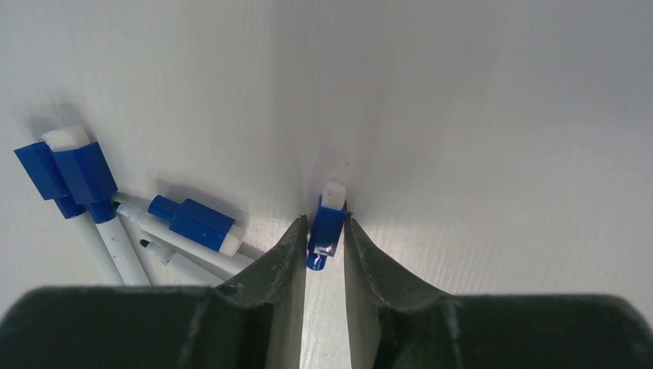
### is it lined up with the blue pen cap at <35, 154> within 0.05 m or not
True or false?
False.

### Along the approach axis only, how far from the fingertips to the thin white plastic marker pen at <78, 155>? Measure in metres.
0.01 m.

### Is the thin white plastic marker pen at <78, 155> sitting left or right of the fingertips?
Left.

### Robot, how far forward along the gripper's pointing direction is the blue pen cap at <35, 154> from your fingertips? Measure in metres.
0.01 m.

